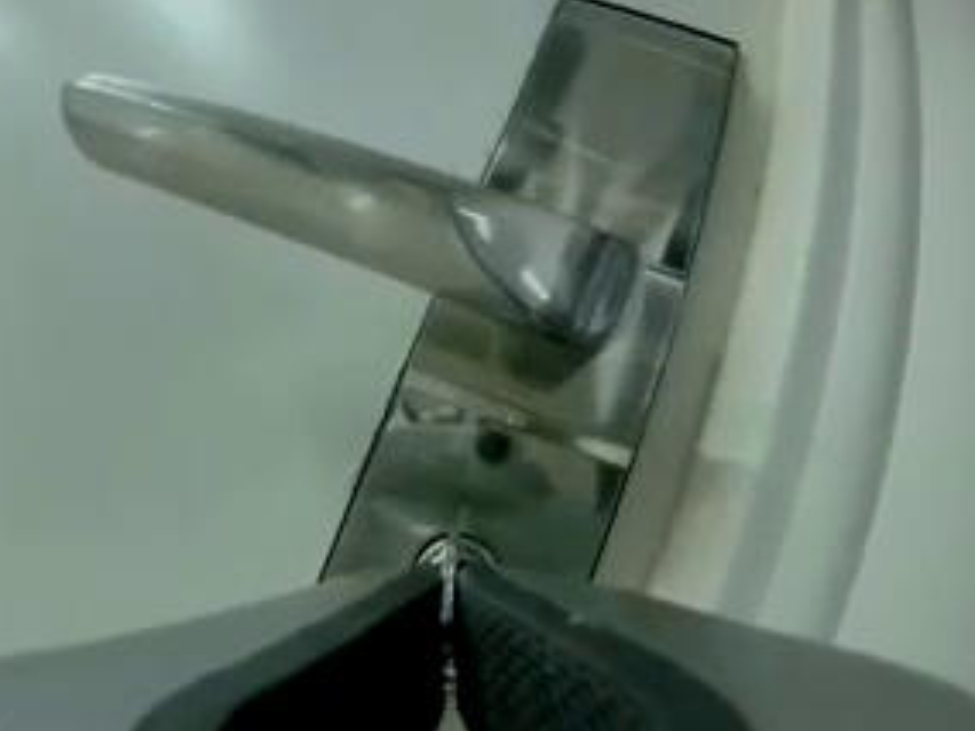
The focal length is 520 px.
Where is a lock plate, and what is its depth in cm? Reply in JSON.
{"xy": [623, 118], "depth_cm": 15.7}
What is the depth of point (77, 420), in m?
0.150
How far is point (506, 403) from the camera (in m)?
0.132
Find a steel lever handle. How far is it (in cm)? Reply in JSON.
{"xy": [320, 187], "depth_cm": 9.3}
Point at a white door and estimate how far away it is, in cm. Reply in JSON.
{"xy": [46, 447], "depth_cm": 14.9}
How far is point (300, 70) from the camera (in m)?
0.180
